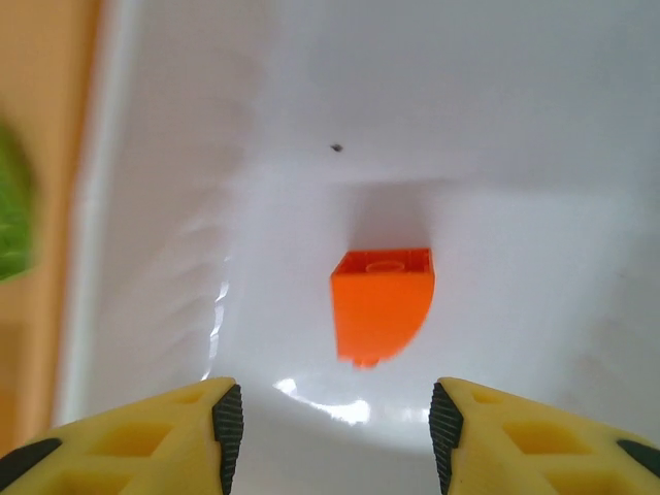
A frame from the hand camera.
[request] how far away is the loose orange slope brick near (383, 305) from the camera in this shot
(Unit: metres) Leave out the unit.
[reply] 0.119
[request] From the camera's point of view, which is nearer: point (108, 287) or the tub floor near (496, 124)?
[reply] point (108, 287)
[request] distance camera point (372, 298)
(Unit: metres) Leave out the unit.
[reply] 0.120
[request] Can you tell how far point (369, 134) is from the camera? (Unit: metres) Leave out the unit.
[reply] 0.140
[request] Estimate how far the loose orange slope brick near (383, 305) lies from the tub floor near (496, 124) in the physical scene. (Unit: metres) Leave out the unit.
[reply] 0.071
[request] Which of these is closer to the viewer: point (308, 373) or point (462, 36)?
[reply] point (462, 36)
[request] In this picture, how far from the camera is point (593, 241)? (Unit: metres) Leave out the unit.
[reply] 0.135
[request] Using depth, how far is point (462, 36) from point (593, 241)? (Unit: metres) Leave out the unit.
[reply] 0.081
